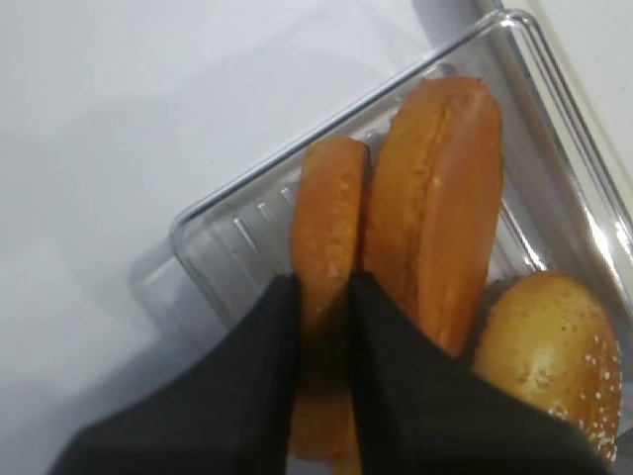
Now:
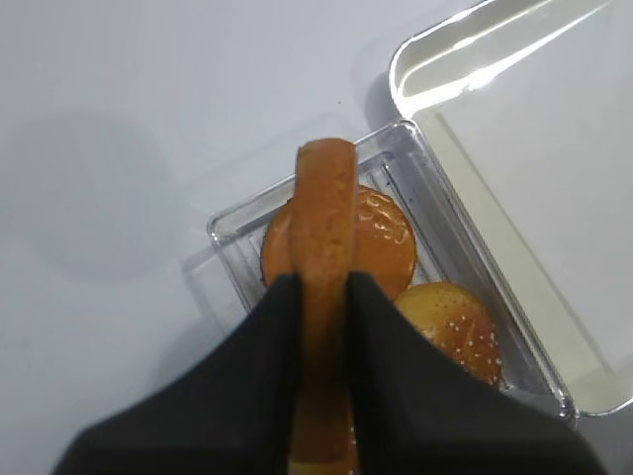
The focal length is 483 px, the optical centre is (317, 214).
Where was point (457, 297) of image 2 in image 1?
[581, 304]
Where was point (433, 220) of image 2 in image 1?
[515, 170]
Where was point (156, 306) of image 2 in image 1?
[92, 337]
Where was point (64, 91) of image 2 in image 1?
out of view
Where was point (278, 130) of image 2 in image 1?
[264, 29]
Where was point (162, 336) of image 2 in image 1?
[109, 381]
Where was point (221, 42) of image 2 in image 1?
out of view
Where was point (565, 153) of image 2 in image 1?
out of view
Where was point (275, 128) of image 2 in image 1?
[258, 25]
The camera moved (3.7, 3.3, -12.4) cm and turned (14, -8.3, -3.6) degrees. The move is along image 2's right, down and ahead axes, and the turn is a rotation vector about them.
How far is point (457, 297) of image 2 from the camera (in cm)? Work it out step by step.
In image 1: (581, 304)
Lens distortion: small
Without the rotation = (581, 304) rotated by (-14, 8.3, 3.6) degrees = (700, 475)
Shift in x = 700 - 457 = 243 px
Pixels from centre = 700 - 317 = 383 px
Depth = (focal length * move right - pixels from centre * move ahead) / shift = (483 * 3.7 - 383 * (-12.4)) / 243 = (1787.1 - (-4749.2)) / 243 = 6536.3 / 243 = 26.9 cm
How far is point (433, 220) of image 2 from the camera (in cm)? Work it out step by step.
In image 1: (515, 170)
Lens distortion: small
Without the rotation = (515, 170) rotated by (-14, 8.3, 3.6) degrees = (604, 306)
Shift in x = 604 - 433 = 171 px
Pixels from centre = 604 - 317 = 287 px
Depth = (focal length * move right - pixels from centre * move ahead) / shift = (483 * 3.7 - 287 * (-12.4)) / 171 = (1787.1 - (-3558.8)) / 171 = 5345.9 / 171 = 31.3 cm
